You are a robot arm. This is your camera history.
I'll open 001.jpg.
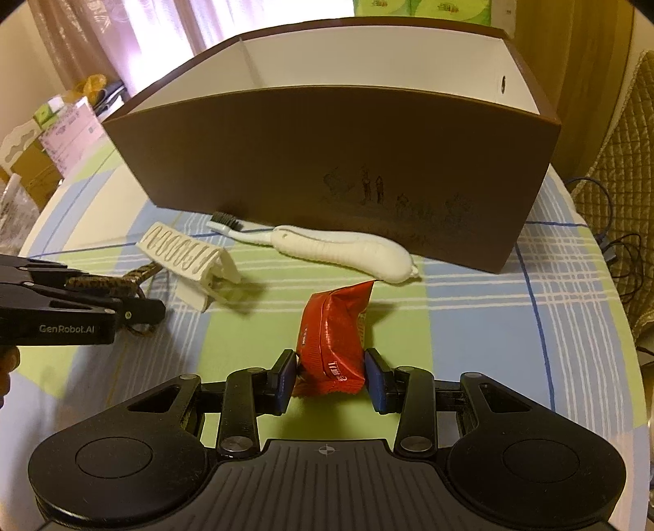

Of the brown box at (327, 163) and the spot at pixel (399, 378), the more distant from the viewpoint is the brown box at (327, 163).
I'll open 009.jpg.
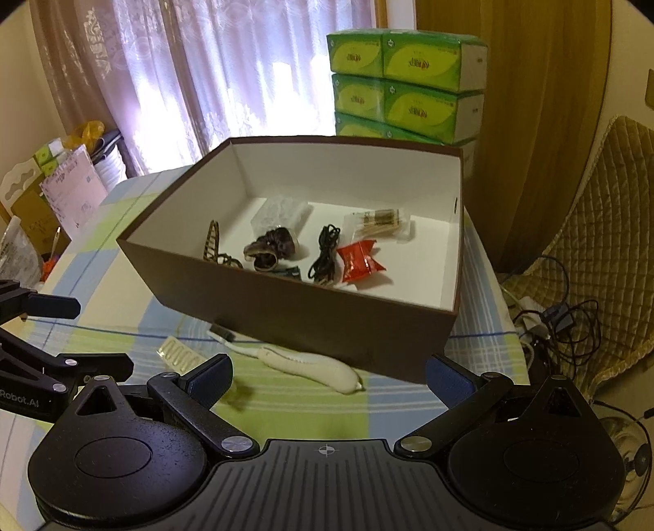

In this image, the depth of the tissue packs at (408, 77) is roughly 14.4in.
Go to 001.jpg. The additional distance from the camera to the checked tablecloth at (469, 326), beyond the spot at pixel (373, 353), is 1.8in.
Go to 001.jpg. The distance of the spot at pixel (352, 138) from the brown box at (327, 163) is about 1.0in.
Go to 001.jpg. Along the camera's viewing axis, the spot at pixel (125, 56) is 38.4in out.
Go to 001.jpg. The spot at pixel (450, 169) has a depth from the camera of 5.4in.
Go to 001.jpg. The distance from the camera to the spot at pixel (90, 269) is 10.5in.
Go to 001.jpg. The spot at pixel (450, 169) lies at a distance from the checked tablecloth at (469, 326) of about 3.7in.
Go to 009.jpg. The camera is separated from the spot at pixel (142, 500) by 1.4in.
